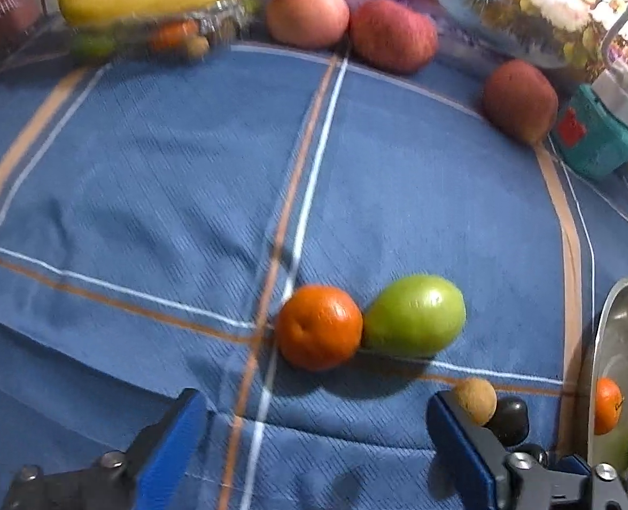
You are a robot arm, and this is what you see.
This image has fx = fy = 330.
Q: For this image, determine the depth of the green fruit @ <414, 314>. Roughly is fine.
A: The green fruit @ <414, 314> sits about 5 inches away.
Q: What's the range from the camera to the spot at <171, 381>? Roughly is fine.
A: Roughly 5 inches from the viewpoint.
Q: How far off is the spot at <412, 463> from the green fruit @ <414, 314>? Roughly is fine.
A: Around 3 inches.
Q: How far is the spot at <106, 497> from the spot at <167, 62>? Roughly is fine.
A: I get 11 inches.
Q: How far back from the lens is the spot at <412, 463>? Roughly is fine.
A: The spot at <412, 463> sits about 5 inches away.
Q: How far is the spot at <407, 256> from me, looking through this camera? Roughly is fine.
A: It's about 7 inches away.
